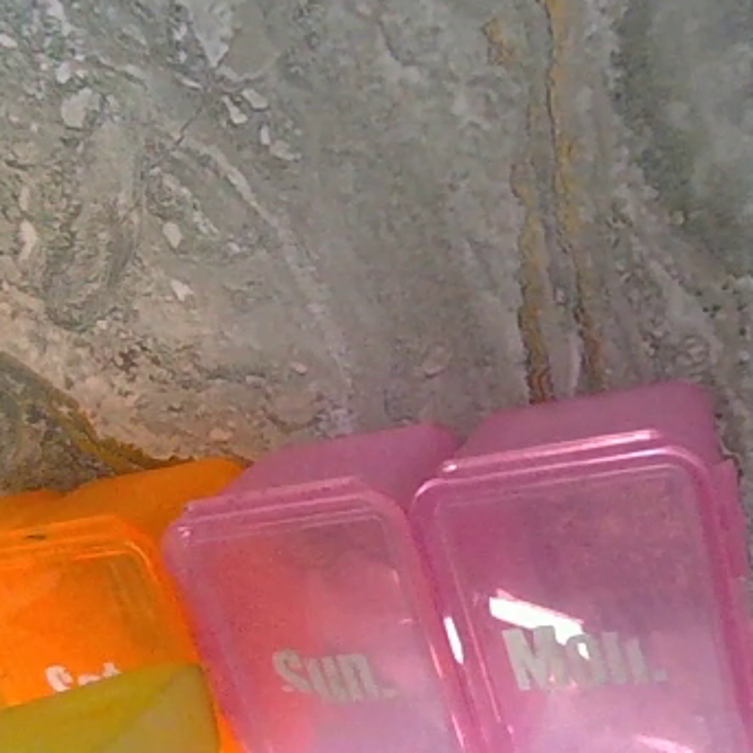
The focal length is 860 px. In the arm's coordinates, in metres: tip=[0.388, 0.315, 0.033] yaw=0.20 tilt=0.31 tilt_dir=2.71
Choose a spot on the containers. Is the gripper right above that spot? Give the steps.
Containers: at (473, 624)
Going straight down, the gripper lands at: (504, 698)
Gap right in the image ≈ -0.001 m
Gap up in the image ≈ 0.015 m
Image right, in the arm's axes = (cos(yaw), sin(yaw)) = (cos(0.20), sin(0.20)) = (0.980, 0.199)
Image up, in the arm's axes = (-sin(yaw), cos(yaw)) = (-0.199, 0.980)
Move = gap right × image right + gap up × image up = -0.001 × (0.980, 0.199) + 0.015 × (-0.199, 0.980) = (-0.004, 0.015) m
Goal = tip + move = (0.388, 0.315) + (-0.004, 0.015) = (0.384, 0.330) m
Distance to move = √((-0.004)² + 0.015²) = 0.016 m
Lined up (within 0.02 m)? 0.016 < 0.02, so yes
